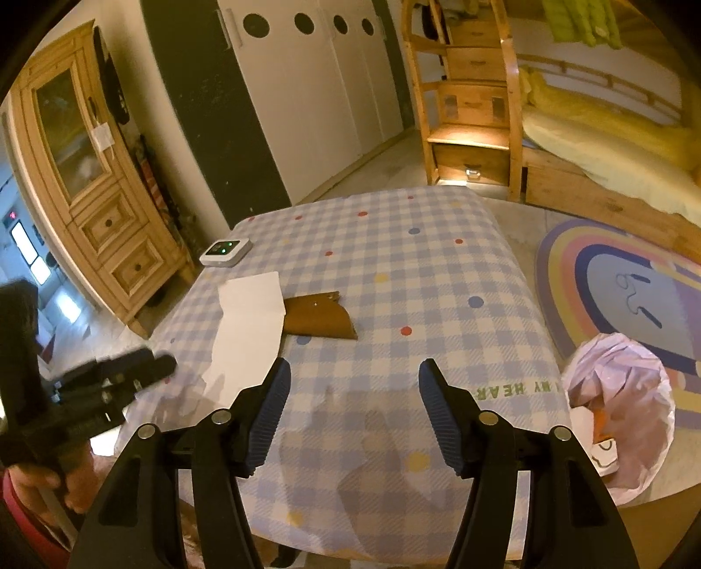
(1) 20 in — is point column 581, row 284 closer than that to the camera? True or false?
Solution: False
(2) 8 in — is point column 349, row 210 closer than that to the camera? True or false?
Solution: False
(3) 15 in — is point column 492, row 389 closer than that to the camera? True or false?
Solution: True
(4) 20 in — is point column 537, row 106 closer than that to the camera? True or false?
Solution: False
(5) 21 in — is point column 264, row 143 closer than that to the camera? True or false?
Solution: False
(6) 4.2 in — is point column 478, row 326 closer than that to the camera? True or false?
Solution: False
